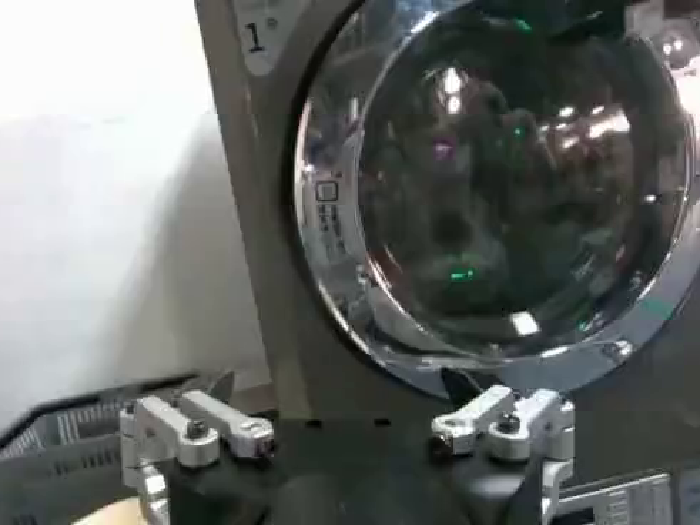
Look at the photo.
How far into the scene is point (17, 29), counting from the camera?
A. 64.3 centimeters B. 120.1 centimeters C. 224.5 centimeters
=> B. 120.1 centimeters
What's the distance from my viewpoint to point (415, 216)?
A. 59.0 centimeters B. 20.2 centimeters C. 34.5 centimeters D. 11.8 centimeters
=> A. 59.0 centimeters
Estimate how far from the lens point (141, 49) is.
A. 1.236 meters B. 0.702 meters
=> A. 1.236 meters
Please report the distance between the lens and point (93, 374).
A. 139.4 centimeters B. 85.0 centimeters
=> A. 139.4 centimeters
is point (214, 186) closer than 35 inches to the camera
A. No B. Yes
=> A. No
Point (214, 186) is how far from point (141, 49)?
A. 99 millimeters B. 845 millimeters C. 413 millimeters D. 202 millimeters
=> C. 413 millimeters
